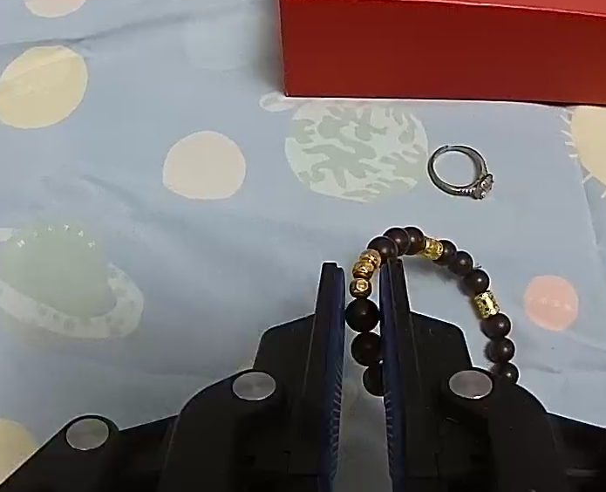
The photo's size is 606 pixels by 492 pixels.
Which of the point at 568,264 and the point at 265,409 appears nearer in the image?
the point at 265,409

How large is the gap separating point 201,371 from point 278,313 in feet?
0.096

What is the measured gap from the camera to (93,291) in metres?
0.165

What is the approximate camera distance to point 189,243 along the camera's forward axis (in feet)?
0.568

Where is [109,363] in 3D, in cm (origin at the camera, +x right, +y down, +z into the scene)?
(-5.8, 3.7, 15.4)

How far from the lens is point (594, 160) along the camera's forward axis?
188mm

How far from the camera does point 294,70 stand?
18.7 cm

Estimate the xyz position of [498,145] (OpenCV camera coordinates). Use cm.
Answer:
(7.3, -3.7, 19.1)

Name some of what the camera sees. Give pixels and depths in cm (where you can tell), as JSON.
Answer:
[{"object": "red box", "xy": [503, 51], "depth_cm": 17.4}, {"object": "dark bead bracelet", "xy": [455, 261]}, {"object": "silver ring", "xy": [461, 173]}, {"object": "blue planet-print cloth", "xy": [15, 173], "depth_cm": 18.4}]

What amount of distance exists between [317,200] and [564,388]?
101 millimetres

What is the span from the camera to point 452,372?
0.278 feet

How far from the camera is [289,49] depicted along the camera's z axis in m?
0.178

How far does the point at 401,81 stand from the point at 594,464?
15.8 centimetres

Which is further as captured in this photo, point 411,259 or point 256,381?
point 411,259

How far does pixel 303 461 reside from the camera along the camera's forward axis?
0.233 feet

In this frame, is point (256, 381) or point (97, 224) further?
point (97, 224)

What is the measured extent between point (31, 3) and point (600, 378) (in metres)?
0.291

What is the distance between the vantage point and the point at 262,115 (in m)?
0.197
